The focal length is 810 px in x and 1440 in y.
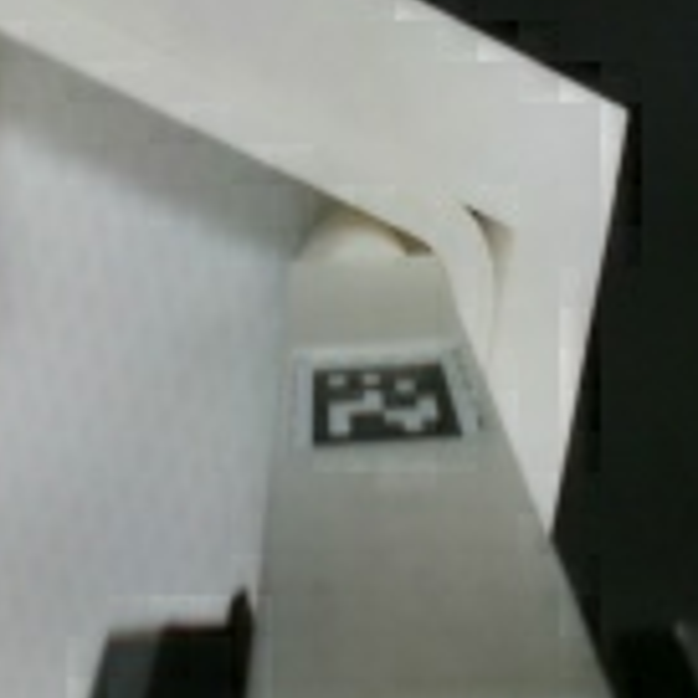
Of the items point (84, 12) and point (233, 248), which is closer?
point (84, 12)

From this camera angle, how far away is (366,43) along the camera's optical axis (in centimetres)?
16.4

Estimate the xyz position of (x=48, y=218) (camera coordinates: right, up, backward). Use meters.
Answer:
(-0.070, 0.017, -0.190)

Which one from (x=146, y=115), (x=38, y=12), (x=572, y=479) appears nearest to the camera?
(x=38, y=12)

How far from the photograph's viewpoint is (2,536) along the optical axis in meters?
0.199

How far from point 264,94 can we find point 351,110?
0.018m

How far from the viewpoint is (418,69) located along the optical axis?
0.165m

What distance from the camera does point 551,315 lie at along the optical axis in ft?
0.564

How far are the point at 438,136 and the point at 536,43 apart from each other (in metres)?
0.042

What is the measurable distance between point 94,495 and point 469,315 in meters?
0.095

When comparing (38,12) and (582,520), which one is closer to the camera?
(38,12)

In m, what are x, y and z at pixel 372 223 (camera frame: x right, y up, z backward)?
(0.005, 0.016, -0.177)

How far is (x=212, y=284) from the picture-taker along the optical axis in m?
0.196

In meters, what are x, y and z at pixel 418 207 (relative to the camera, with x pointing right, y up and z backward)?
(0.015, 0.017, -0.169)

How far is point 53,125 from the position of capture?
0.187 m

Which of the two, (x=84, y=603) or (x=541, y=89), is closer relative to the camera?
(x=541, y=89)

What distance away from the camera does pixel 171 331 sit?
7.75 inches

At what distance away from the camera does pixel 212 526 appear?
0.672ft

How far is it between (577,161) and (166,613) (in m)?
0.117

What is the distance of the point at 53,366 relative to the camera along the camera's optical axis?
0.639 feet

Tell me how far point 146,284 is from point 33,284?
0.084ft

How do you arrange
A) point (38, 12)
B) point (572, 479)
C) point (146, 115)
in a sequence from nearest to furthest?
point (38, 12)
point (146, 115)
point (572, 479)

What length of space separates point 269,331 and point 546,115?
73 millimetres
